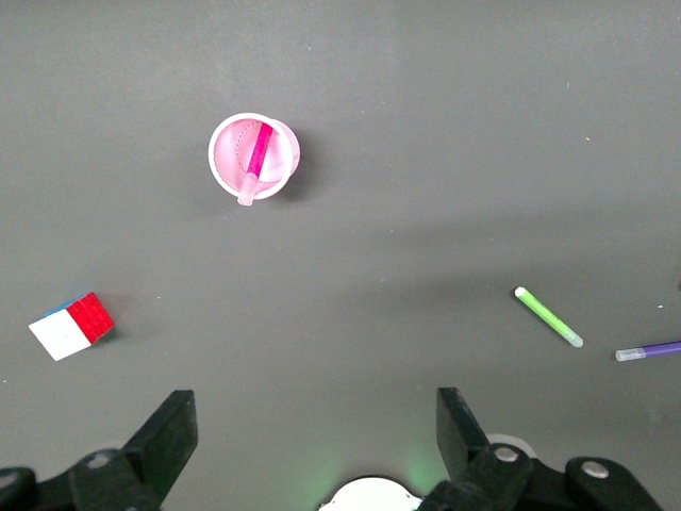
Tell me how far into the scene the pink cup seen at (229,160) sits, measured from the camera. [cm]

49.5 centimetres

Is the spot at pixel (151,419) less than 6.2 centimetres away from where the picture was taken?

No

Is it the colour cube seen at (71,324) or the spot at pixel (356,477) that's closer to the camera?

The colour cube seen at (71,324)

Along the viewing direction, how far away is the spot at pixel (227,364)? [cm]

62.7 centimetres

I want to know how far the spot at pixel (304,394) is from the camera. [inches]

25.3 inches

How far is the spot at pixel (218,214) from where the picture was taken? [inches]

21.9 inches

